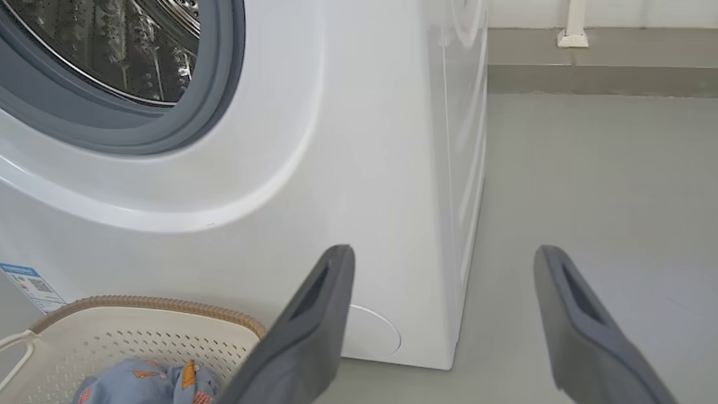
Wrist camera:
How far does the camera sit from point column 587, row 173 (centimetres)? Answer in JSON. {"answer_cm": 74.8}
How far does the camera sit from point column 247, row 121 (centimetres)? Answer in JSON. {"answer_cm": 36.9}
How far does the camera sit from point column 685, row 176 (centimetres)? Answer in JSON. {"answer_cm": 69.7}
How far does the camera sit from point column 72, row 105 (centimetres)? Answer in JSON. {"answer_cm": 44.3}
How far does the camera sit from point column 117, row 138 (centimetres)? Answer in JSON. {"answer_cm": 42.6}
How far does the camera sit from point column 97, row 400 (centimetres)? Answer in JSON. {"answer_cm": 46.7}
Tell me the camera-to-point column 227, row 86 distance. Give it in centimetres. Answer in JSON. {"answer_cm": 35.5}
